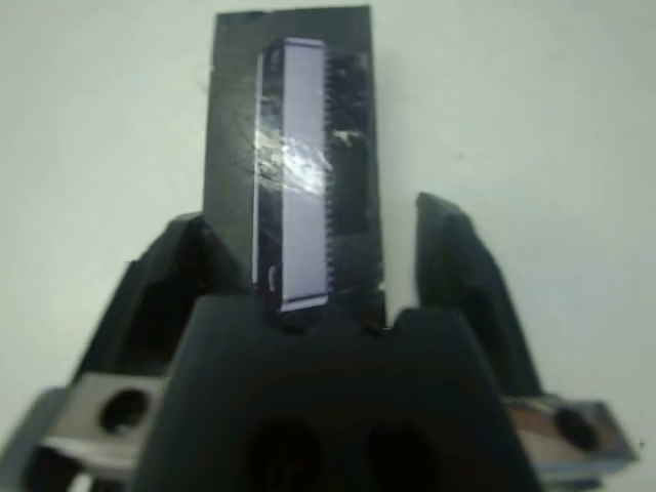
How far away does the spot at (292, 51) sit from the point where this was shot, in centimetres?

9.7

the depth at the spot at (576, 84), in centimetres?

12.0

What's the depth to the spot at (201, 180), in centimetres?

12.1

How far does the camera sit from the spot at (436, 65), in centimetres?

12.4

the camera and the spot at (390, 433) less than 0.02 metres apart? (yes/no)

no

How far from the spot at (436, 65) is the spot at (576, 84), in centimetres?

5.7

